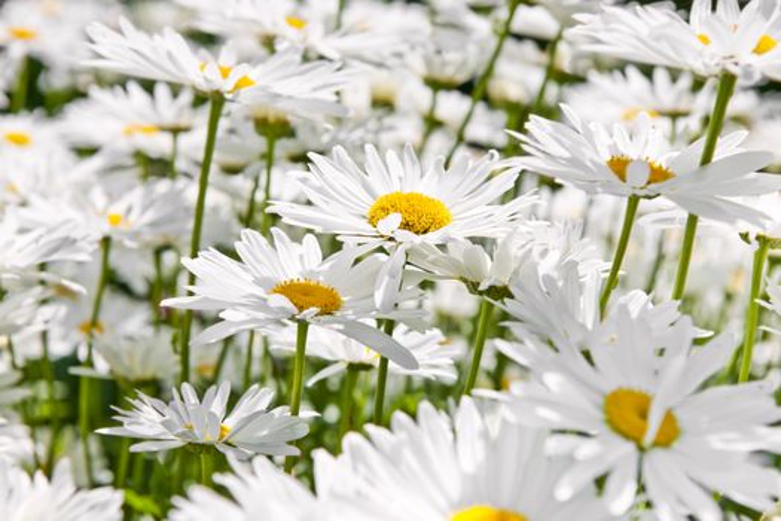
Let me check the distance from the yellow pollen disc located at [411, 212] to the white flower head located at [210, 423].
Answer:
3.7 inches
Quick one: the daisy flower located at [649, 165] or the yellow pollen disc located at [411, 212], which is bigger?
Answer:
the daisy flower
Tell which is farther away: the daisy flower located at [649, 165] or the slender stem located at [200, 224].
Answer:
the slender stem
